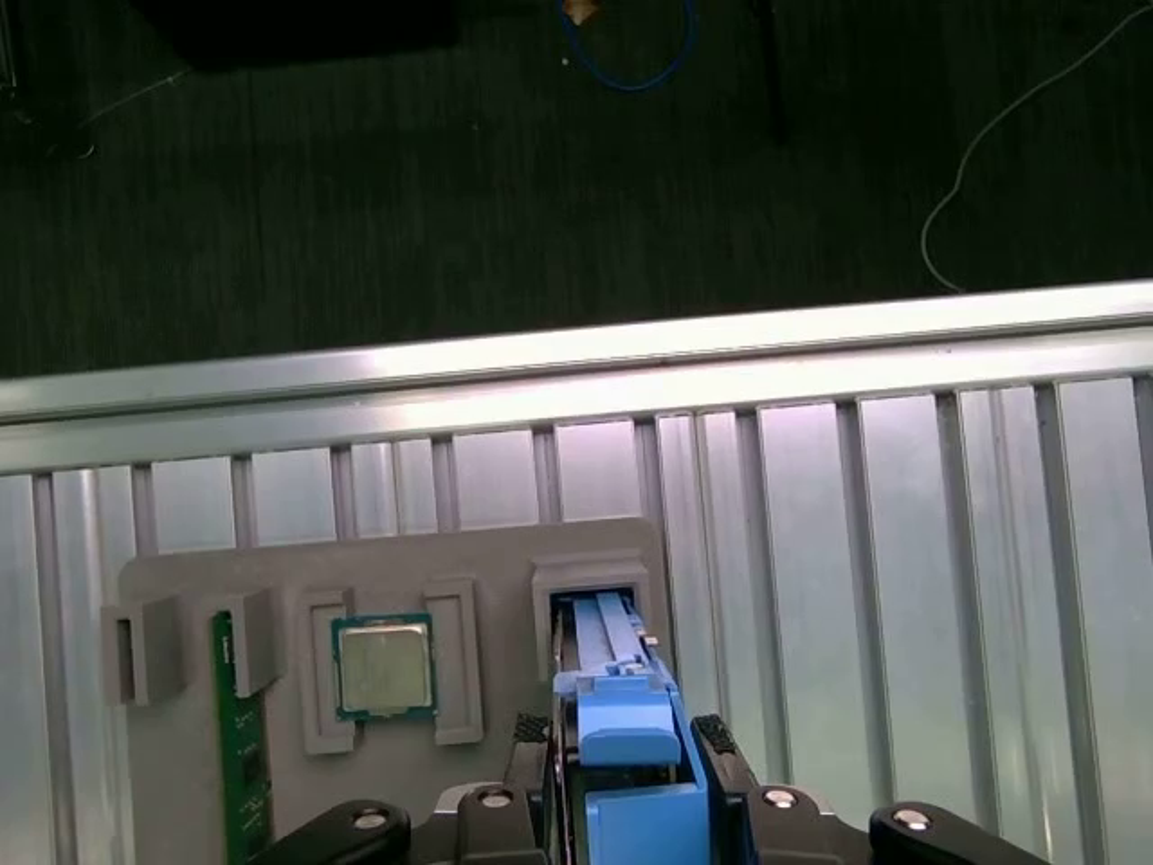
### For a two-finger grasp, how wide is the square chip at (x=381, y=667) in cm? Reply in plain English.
The square chip at (x=381, y=667): about 3.6 cm.

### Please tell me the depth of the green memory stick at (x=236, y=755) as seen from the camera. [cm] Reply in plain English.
It's roughly 24.7 cm from the lens.

